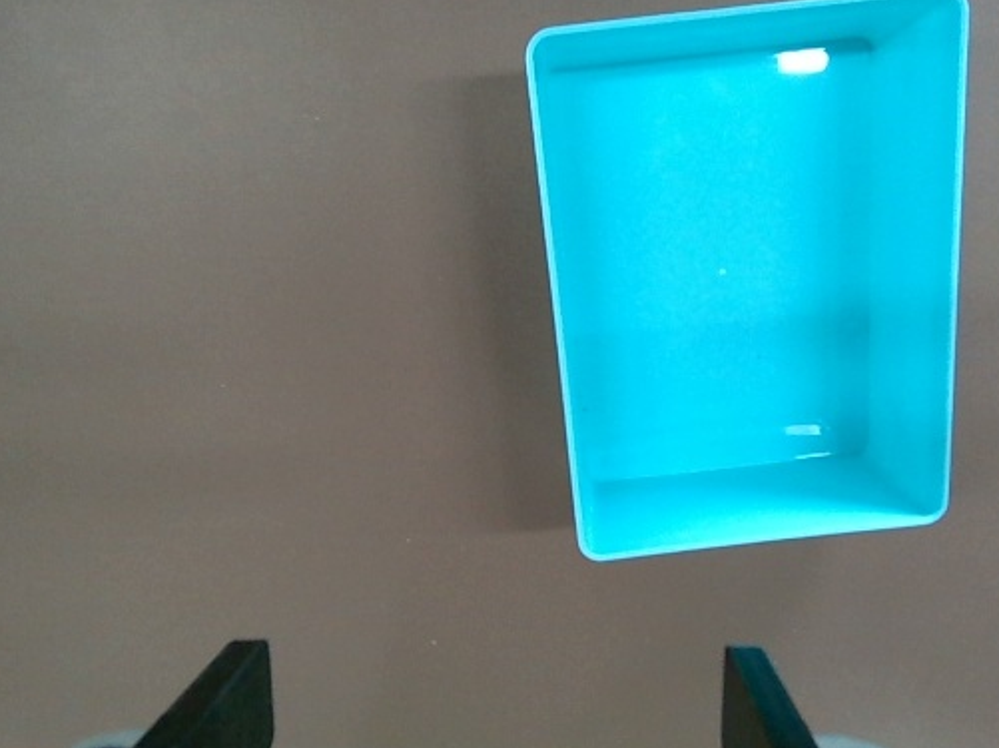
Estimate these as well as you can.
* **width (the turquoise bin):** 10 in
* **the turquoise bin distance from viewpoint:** 21 in
